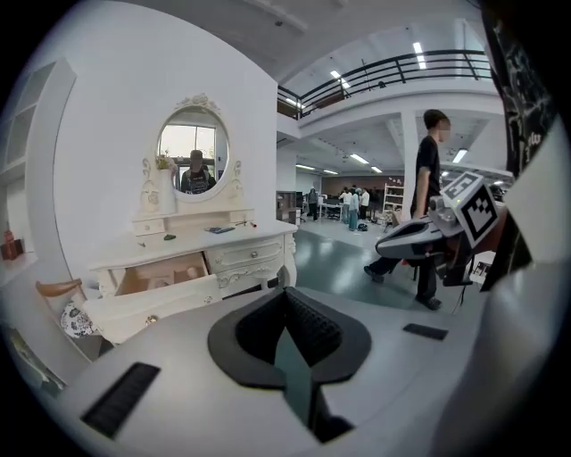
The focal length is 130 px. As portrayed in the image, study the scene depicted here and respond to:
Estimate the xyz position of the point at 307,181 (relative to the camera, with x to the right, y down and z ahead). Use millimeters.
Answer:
(1089, -2012, 6017)

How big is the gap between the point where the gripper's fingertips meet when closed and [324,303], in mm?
35

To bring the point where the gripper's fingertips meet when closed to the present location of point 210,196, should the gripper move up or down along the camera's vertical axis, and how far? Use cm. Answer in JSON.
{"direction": "up", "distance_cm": 23.6}

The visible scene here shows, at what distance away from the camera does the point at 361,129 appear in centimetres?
258.7

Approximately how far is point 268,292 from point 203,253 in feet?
1.725

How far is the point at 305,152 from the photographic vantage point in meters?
4.421

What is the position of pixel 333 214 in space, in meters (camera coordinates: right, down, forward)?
(2.284, -0.476, 5.997)

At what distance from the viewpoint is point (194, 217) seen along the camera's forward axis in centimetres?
76.1

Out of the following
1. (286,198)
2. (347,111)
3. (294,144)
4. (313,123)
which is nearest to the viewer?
(347,111)

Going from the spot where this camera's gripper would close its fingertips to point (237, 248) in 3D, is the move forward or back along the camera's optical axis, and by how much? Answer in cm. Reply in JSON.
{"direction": "forward", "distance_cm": 46.1}

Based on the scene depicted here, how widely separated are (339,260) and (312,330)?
2.130 m

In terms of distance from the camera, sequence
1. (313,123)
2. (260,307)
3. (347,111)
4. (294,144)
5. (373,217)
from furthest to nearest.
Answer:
(373,217), (294,144), (313,123), (347,111), (260,307)

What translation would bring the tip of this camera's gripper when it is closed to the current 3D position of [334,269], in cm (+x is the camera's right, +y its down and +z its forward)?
(67.4, 54.8, 160.2)

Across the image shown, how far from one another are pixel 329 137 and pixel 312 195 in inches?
109.56

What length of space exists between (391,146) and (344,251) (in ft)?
12.006

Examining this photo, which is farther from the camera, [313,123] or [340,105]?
[313,123]

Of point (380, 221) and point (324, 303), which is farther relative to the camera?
point (380, 221)

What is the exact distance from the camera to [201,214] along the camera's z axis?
30.90 inches

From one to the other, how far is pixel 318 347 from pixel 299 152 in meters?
5.253

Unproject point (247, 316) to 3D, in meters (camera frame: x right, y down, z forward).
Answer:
(-0.021, 0.054, 0.069)

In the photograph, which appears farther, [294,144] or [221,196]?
[294,144]

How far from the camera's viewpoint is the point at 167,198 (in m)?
0.576

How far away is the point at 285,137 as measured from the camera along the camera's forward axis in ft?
10.378

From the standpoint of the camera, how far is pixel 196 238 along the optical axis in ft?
1.695

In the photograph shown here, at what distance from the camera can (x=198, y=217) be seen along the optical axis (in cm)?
77.7

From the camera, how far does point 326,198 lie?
6.102 metres

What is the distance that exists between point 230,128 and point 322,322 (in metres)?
1.088
